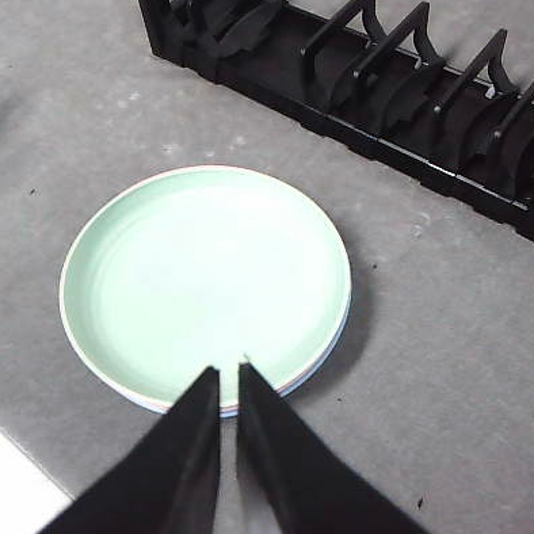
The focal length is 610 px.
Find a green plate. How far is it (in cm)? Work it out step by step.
Location: (217, 267)
Opposite edges: (60, 283), (348, 295)
Apparent span = sqrt((348 - 60)^2 + (295 - 283)^2) = 288 px
Physical span ≈ 20.2 cm
Distance from the camera = focal length * physical span / apparent span = 610 * 20.2 / 288 = 42.8 cm
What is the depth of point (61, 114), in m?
0.592
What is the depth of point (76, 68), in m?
0.628
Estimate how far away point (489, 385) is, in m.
0.396
